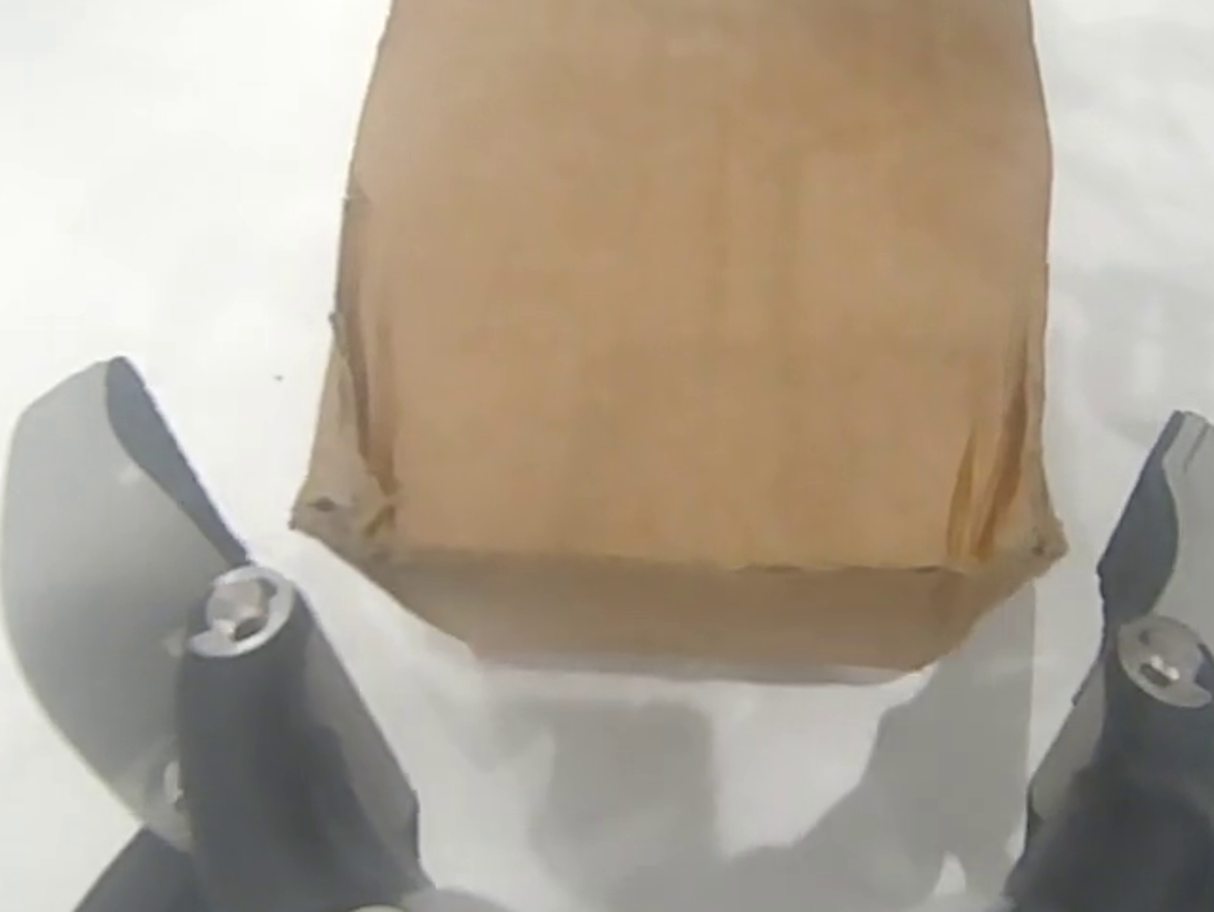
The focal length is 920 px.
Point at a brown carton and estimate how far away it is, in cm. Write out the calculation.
Position in the image: (684, 368)
Edge pixels: (335, 298), (1043, 311)
Size in the image = sqrt((1043 - 335)**2 + (311 - 298)**2) = 708 px
Actual size ~ 7.7 cm
Distance from the camera = focal length * actual size / size in the image = 920 * 7.7 / 708 = 10.0 cm
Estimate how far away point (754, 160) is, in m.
0.103
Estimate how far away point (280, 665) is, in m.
0.081
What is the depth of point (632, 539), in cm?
9.2
